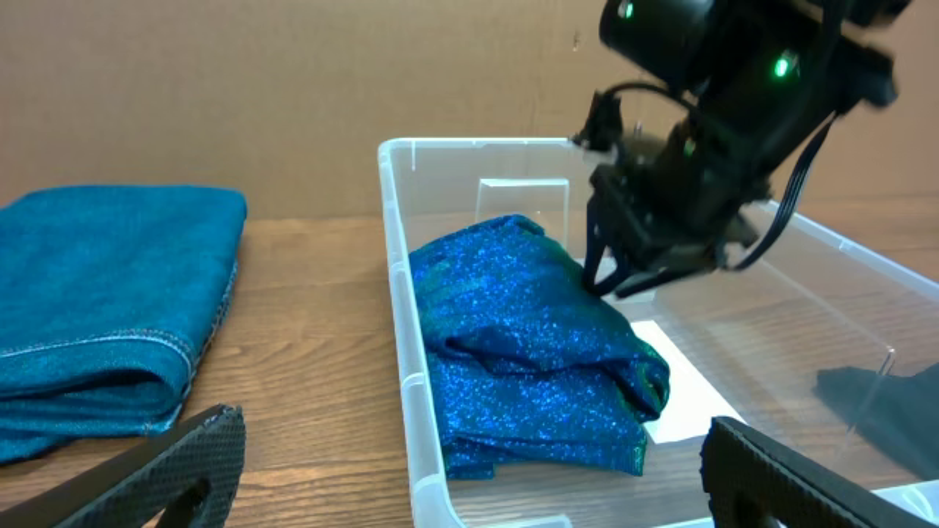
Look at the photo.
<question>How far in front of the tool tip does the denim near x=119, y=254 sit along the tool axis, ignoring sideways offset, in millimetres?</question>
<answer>276 millimetres ahead.</answer>
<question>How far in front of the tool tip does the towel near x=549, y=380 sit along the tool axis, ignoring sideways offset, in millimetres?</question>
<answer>156 millimetres ahead.</answer>
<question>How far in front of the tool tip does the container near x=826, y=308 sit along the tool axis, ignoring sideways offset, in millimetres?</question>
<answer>192 millimetres ahead.</answer>
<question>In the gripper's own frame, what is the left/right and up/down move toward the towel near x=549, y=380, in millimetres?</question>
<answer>The sideways and vertical offset from the gripper's axis to the towel near x=549, y=380 is 47 millimetres to the right and 116 millimetres down.</answer>
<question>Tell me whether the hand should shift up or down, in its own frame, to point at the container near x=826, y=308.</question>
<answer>Shift down.</answer>
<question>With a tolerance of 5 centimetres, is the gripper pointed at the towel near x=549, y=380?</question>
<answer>No.</answer>
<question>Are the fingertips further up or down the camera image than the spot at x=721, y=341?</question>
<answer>In the camera image, the fingertips appear further down.</answer>
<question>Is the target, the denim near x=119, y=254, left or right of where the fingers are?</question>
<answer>Left, I think.</answer>
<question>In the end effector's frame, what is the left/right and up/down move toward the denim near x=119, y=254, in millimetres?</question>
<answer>Move 286 millimetres to the left and 88 millimetres down.</answer>
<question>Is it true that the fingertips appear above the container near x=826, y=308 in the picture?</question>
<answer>No.</answer>
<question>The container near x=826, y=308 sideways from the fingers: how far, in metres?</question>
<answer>0.230 metres to the right, approximately.</answer>
